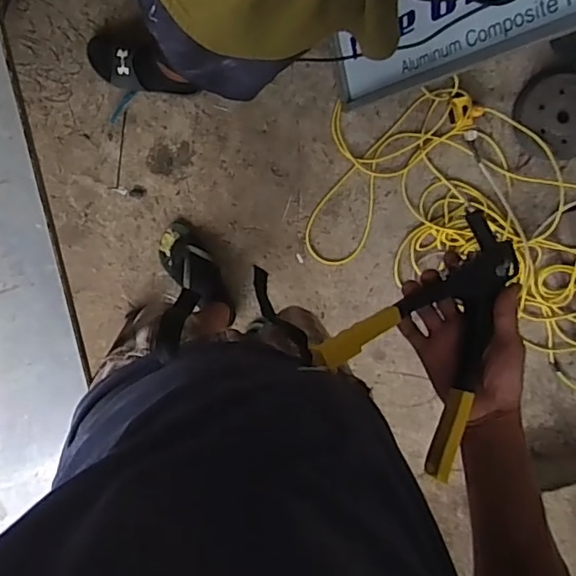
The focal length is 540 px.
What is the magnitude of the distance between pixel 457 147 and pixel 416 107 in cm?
14.9

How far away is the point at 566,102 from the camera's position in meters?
1.372

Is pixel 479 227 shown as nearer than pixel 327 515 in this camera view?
No

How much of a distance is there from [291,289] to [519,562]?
38.39 inches

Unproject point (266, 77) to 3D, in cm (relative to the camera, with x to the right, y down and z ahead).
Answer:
(-2.6, -25.7, 63.0)

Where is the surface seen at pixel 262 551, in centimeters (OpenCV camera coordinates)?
(-1.4, 13.0, 29.2)

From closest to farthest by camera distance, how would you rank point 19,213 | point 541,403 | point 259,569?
point 259,569 < point 19,213 < point 541,403

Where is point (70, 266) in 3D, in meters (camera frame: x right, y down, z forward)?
(-0.542, -0.056, 1.306)

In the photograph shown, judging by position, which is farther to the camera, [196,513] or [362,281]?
[362,281]

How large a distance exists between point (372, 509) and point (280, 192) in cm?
108.9

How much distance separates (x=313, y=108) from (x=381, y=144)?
0.649ft

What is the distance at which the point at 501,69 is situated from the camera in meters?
1.382

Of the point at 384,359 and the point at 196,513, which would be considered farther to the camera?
the point at 384,359

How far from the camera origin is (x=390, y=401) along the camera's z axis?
150.4cm

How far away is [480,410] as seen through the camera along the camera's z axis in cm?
55.0

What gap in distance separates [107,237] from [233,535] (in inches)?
44.43

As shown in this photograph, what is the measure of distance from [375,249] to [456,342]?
2.887 feet

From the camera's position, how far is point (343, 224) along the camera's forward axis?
140.3 centimetres

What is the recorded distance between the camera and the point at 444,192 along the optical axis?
142.6 cm

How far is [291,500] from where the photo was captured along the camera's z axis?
0.331m

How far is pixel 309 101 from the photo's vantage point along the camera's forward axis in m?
1.322

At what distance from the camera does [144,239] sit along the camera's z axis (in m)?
1.329

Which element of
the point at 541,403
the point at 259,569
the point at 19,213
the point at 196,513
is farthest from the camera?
the point at 541,403
